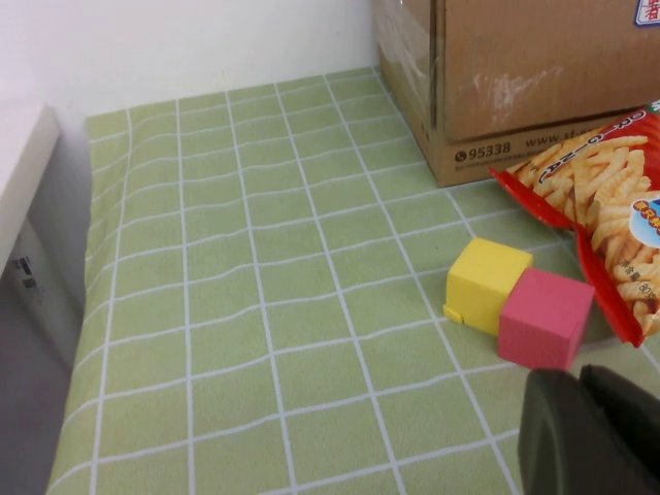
The overall length of the yellow cube located at (x=488, y=285) works out to 5 cm.
The real-world width of the yellow cube located at (x=488, y=285) is close to 3 cm.
The direct distance between the yellow cube located at (x=488, y=285) and the pink cube located at (x=546, y=319) works out to 4 cm.
